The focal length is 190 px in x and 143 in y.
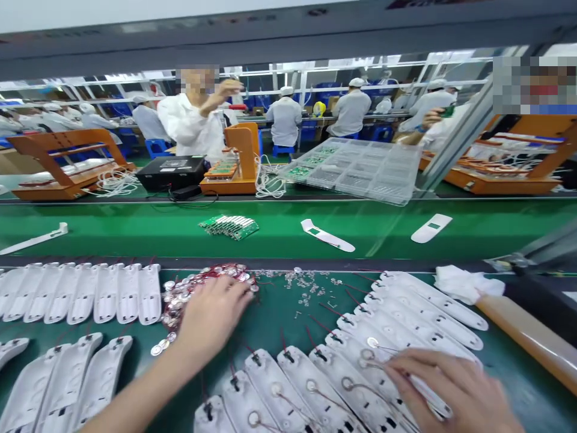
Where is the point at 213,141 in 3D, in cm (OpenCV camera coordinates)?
(-45.1, -60.0, 105.1)

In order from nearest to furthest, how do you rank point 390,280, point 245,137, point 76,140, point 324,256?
point 390,280
point 324,256
point 245,137
point 76,140

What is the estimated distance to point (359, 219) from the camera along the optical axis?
736 millimetres

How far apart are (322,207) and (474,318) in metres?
0.564

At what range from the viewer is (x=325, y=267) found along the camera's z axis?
16.06 inches

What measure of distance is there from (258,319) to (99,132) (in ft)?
3.715

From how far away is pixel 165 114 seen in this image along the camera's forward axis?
798mm

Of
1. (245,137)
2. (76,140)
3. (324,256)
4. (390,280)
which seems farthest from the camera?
(76,140)

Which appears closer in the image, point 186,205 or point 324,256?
point 324,256

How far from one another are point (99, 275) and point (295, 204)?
2.250 feet

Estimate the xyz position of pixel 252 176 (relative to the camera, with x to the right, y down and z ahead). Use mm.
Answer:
(-130, -188, 640)

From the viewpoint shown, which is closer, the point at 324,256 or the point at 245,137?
the point at 324,256

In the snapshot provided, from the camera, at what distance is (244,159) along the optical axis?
61.5 centimetres

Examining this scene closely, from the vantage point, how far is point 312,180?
1.909 feet

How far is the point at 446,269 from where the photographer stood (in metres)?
0.402

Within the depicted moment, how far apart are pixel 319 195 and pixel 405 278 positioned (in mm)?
435

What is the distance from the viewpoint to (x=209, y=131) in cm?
97.9

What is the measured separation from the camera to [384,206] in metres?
0.831

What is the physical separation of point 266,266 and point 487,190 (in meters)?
0.791

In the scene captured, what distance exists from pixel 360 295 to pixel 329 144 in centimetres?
80.1

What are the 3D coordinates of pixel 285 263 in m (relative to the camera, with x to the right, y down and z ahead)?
(-0.008, 0.136, 0.411)

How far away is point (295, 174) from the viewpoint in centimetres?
61.2

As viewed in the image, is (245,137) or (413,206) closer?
(245,137)
